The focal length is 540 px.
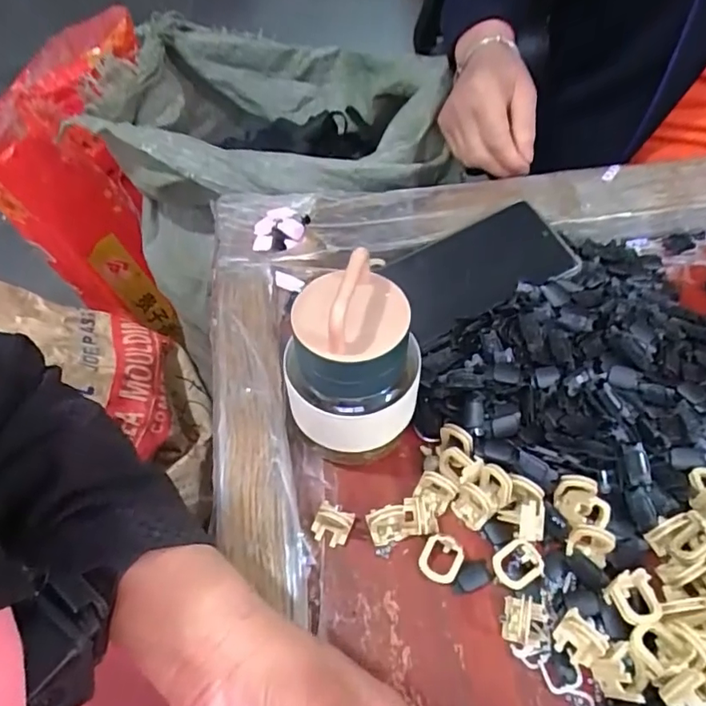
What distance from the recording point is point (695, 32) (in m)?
0.462

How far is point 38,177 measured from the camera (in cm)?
69.4

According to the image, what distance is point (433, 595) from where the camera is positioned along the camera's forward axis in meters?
0.296

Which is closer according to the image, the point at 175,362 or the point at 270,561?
the point at 270,561

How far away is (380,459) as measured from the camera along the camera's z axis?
0.342 m

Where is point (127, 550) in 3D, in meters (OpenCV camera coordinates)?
(-0.097, 0.085, 0.233)

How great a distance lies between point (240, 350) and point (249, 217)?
0.143 m

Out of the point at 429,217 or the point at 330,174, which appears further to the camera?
the point at 330,174

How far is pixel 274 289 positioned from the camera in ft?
1.374

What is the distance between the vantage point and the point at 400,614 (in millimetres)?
293

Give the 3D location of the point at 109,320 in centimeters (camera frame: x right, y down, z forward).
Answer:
(-36.3, -4.8, 80.6)

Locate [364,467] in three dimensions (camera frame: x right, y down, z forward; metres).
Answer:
(0.007, 0.072, 0.339)

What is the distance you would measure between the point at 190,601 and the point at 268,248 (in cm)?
29.3

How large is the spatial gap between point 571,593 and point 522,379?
4.89 inches

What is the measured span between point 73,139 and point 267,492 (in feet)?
2.633

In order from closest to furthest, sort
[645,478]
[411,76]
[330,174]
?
[645,478] < [330,174] < [411,76]

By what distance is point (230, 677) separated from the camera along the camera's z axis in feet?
0.667

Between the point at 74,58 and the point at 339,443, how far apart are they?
2.620 ft

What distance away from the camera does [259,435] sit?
0.337 meters

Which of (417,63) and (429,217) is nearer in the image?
(429,217)

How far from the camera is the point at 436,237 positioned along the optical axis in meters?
0.422

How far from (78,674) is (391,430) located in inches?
7.18

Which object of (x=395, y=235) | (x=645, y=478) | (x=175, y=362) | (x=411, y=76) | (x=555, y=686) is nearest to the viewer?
(x=555, y=686)
